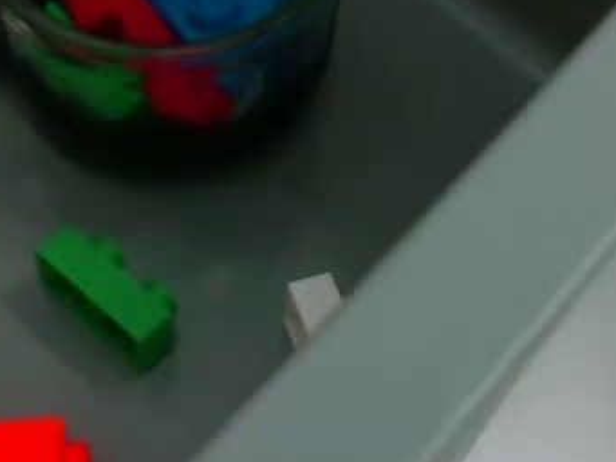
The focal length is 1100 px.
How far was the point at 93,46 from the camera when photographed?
200mm

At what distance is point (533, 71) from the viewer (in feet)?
0.850

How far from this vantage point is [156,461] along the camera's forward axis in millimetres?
206

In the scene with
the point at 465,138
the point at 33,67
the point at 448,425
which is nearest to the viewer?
the point at 448,425

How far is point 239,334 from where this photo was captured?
0.222 m

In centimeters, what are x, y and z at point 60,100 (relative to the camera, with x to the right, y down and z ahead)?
(-4.9, -2.6, 22.1)

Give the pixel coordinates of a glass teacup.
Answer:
[159,2]

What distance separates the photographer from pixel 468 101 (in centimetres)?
25.5

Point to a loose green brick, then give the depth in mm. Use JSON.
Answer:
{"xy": [109, 298], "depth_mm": 208}

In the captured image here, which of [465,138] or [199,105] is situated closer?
[199,105]

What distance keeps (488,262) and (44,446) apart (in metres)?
0.138

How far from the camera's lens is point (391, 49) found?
26.2 cm

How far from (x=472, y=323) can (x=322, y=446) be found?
0.012 metres

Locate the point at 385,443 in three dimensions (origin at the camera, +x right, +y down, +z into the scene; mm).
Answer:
(5, 12, 64)

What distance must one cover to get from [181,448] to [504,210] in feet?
0.483

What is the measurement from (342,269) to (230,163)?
0.035m

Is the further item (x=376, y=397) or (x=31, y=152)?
(x=31, y=152)

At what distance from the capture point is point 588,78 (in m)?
0.078

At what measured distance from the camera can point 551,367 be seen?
23.8 centimetres
